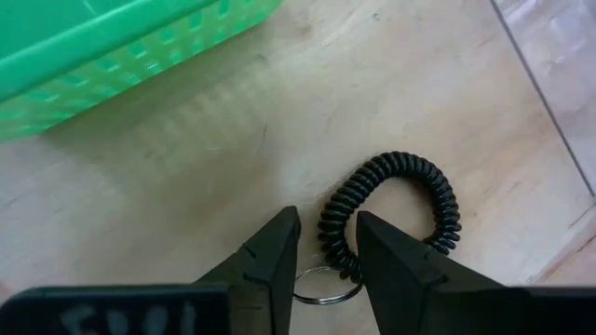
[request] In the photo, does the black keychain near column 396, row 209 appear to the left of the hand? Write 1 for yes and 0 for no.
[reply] 0
